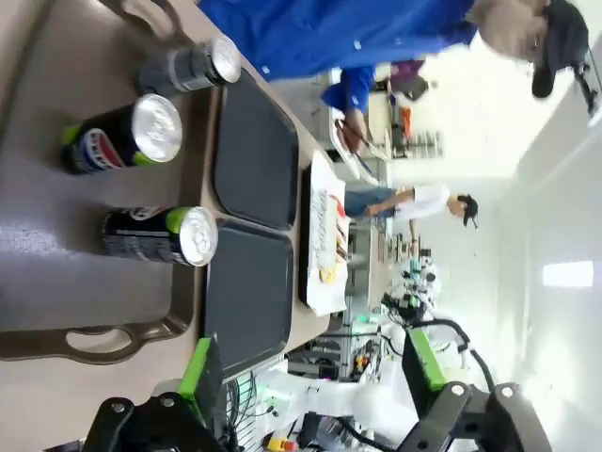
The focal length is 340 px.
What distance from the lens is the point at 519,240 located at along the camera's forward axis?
4.023m

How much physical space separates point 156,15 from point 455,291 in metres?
5.405

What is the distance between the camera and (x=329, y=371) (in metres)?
2.608

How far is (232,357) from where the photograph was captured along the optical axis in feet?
1.832

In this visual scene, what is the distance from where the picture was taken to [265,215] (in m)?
0.677

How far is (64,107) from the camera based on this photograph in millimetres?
258

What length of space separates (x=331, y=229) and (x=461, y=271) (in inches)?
185.67

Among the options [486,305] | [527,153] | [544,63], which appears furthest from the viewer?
[486,305]

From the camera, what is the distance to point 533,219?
3.604 meters

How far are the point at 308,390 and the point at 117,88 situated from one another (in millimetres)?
948

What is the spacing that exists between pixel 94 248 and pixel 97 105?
0.148m

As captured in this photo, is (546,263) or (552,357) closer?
(552,357)

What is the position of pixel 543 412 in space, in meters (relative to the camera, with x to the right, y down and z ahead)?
(2.541, 1.913, 2.550)

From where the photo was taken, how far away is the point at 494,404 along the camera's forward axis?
0.074 metres

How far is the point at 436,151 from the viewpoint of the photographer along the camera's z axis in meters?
4.782

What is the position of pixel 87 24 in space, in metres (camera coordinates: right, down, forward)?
(-0.226, -0.217, 0.263)

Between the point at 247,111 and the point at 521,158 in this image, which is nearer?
the point at 247,111

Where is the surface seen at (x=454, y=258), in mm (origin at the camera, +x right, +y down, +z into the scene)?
(2422, 442, 4999)

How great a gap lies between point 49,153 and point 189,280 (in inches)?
9.40

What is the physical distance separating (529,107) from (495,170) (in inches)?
51.81

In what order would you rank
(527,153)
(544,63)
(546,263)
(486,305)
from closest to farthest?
(544,63) < (546,263) < (527,153) < (486,305)

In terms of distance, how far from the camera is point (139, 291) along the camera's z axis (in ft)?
1.191

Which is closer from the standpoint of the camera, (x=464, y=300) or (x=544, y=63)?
(x=544, y=63)
